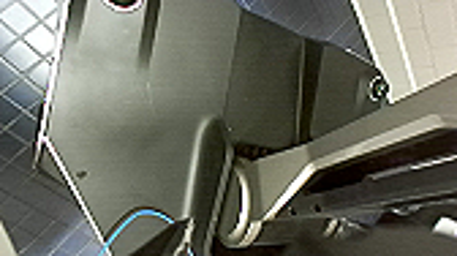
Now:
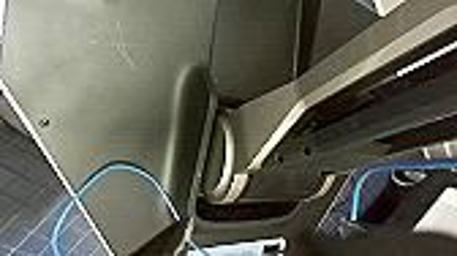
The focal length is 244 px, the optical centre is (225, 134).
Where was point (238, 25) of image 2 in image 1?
[248, 78]
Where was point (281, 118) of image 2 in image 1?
[294, 176]
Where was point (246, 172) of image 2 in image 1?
[260, 220]
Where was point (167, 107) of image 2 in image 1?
[187, 156]
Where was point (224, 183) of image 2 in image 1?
[240, 229]
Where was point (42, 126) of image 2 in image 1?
[79, 177]
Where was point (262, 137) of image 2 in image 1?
[276, 191]
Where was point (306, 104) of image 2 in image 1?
[315, 167]
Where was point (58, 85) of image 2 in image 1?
[95, 141]
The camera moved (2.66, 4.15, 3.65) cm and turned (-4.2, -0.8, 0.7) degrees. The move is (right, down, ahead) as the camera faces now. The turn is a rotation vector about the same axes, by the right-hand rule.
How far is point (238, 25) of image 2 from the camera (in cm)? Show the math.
Same point in image 1: (248, 78)
Lens distortion: small
With the camera's turn undone = (248, 78) rotated by (4.2, 0.8, -0.7) degrees = (251, 58)
Shift in y = 58 - 25 = 33 px
Pixels from centre = 58 - 134 = -76 px
Depth = (focal length × move down - pixels from centre × move ahead) / shift = (244 × 4.15 - (-76) × 3.65) / 33 = (1012.6 - (-277.4)) / 33 = 1290 / 33 = 39.1 cm
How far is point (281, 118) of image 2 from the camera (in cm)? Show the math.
Same point in image 1: (294, 176)
Lens distortion: small
With the camera's turn undone = (294, 176) rotated by (4.2, 0.8, -0.7) degrees = (297, 157)
Shift in y = 157 - 118 = 39 px
Pixels from centre = 157 - 134 = 23 px
Depth = (focal length × move down - pixels from centre × move ahead) / shift = (244 × 4.15 - 23 × 3.65) / 39 = (1012.6 - 83.95) / 39 = 928.65 / 39 = 23.8 cm
